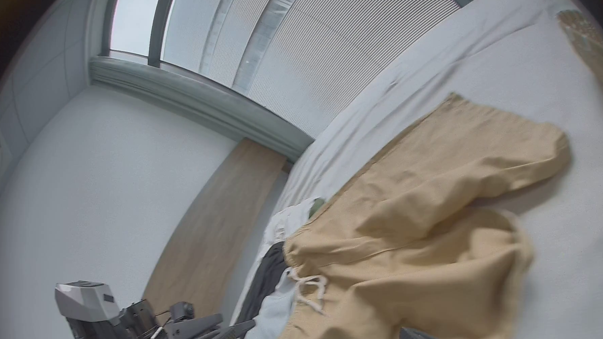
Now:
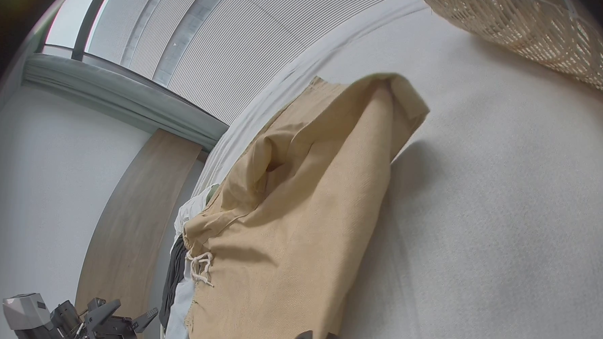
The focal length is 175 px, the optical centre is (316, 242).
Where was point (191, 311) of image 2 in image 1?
[288, 334]
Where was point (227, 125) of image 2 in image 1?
[312, 138]
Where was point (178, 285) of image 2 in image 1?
[267, 297]
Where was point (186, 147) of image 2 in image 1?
[271, 157]
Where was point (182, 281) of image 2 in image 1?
[272, 294]
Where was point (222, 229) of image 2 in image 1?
[359, 258]
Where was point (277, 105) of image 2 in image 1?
[395, 119]
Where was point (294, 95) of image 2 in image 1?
[420, 110]
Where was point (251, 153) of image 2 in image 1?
[450, 184]
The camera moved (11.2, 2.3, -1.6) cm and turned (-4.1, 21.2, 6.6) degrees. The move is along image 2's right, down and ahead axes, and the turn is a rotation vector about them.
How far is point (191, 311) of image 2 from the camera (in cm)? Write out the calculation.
In image 1: (288, 334)
Lens distortion: too large to triangulate
Estimated depth ≈ 29.4 cm
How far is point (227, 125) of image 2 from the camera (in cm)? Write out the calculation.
In image 1: (312, 138)
Lens distortion: too large to triangulate
Estimated depth ≈ 102.2 cm
